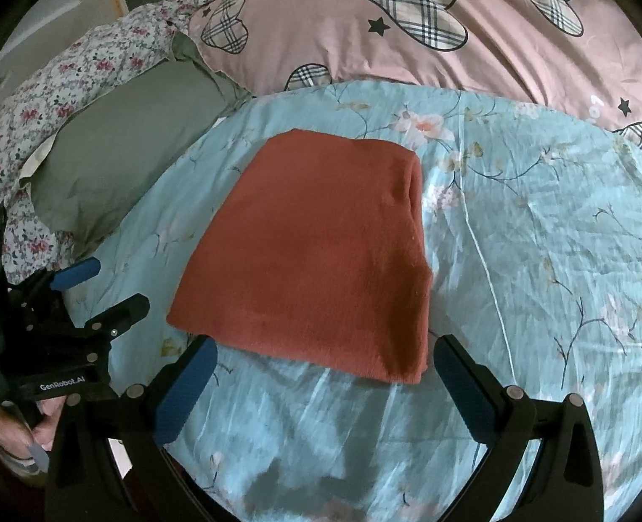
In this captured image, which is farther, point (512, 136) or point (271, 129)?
point (271, 129)

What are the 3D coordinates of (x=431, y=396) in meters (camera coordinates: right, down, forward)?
(0.079, 0.097, 0.155)

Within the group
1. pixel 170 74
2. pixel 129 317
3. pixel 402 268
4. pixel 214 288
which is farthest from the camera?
pixel 170 74

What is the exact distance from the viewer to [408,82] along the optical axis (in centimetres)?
43.0

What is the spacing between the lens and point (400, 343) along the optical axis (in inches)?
6.64

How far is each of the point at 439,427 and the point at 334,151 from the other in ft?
1.088

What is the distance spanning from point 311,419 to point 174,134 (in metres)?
0.637

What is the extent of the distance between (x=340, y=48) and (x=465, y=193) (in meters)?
0.423

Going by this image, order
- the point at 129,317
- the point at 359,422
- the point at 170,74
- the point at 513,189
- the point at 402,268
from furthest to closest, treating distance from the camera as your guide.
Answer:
the point at 170,74
the point at 513,189
the point at 402,268
the point at 359,422
the point at 129,317

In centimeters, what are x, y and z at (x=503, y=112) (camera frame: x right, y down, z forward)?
(33.2, -27.2, 32.7)

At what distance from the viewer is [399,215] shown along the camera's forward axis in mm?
231

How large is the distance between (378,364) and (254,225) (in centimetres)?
18.2

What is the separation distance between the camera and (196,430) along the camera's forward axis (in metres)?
0.178

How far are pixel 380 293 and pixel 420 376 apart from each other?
2.77 inches

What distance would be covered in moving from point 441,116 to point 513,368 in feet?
1.333

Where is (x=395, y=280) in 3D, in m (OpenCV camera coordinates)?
(0.057, 0.015, 0.192)

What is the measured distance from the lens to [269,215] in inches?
10.55

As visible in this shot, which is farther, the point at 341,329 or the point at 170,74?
the point at 170,74

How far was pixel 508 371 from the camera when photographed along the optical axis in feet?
0.462

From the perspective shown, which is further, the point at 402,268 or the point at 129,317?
the point at 402,268

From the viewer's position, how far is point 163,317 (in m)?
0.257

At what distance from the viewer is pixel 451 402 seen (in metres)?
0.146

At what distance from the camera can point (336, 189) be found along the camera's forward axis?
27.2cm
